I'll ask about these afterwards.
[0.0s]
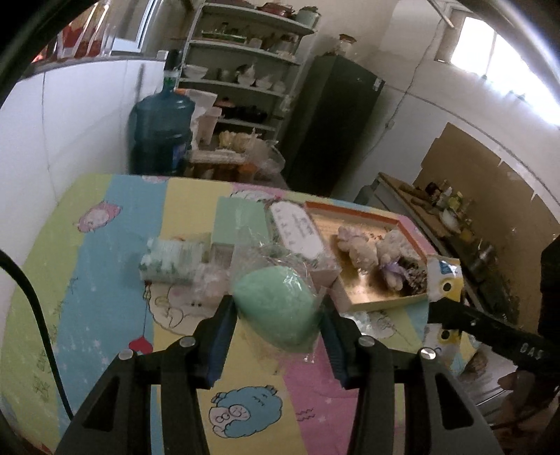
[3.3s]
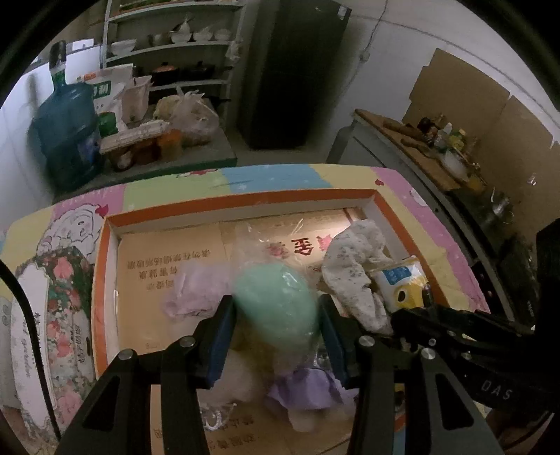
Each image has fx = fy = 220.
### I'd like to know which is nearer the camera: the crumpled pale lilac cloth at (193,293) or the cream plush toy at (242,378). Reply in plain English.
That would be the cream plush toy.

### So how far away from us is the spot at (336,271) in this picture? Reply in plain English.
I'd estimate 167 mm.

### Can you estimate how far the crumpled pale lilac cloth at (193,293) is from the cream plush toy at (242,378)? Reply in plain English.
It's about 58 mm.

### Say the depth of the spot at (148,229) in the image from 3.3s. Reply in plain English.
Roughly 169 mm.

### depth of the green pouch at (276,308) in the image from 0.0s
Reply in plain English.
Estimated at 97 mm.

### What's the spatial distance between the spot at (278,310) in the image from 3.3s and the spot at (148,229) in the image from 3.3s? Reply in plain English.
Around 142 mm.

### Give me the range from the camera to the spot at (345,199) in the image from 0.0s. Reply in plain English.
Depth: 2272 mm.

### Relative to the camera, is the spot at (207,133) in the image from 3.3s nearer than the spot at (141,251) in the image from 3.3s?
Nope

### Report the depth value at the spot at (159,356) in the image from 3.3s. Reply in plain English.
69 mm, roughly.

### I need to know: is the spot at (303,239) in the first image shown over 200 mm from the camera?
Yep

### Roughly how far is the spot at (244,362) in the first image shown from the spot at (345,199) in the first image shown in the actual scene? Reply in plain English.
About 2303 mm apart.

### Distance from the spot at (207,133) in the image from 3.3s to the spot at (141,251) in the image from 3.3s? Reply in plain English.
Around 746 mm, point to point.

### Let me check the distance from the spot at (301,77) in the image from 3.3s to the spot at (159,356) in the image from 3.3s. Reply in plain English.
They're about 1815 mm apart.

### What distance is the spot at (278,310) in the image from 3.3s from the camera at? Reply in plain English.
That's 106 mm.

